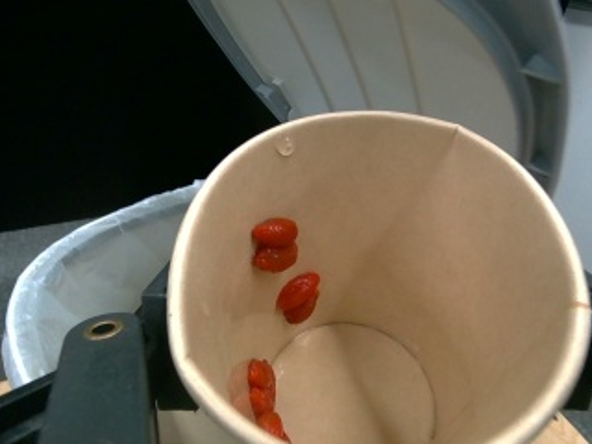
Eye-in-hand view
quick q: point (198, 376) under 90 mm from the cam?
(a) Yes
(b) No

a

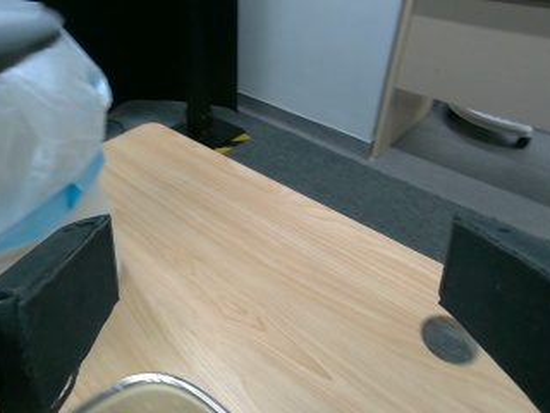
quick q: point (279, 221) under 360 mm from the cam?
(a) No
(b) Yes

a

